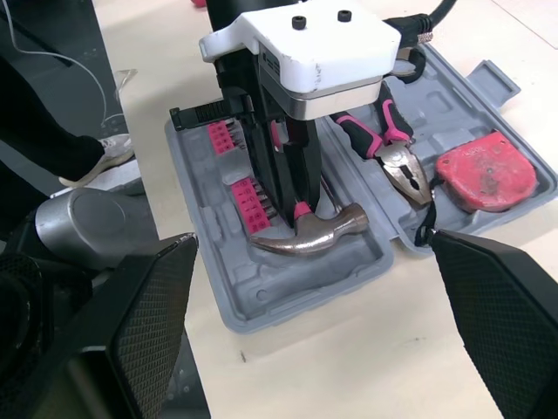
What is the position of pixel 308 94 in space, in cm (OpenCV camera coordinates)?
(0.9, -3.9, 11.6)

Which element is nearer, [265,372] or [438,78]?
[265,372]

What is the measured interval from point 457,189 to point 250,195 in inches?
5.73

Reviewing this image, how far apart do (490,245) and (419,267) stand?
163mm

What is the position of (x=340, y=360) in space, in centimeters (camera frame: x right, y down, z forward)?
(3.7, 9.3, 20.9)

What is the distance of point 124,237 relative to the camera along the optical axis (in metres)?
0.376

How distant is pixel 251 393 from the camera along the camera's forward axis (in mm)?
207

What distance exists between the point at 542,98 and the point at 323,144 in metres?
0.192

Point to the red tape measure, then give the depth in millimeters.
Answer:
[486, 170], 238 millimeters

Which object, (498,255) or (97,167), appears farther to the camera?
(97,167)

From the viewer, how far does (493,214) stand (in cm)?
22.9

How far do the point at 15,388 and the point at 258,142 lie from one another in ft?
0.796

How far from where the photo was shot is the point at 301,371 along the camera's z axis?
209mm

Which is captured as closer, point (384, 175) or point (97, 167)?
point (384, 175)

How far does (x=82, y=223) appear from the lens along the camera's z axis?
34.9 centimetres

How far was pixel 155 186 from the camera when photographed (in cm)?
28.7

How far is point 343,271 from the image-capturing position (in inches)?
8.73

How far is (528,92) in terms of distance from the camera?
0.950 feet
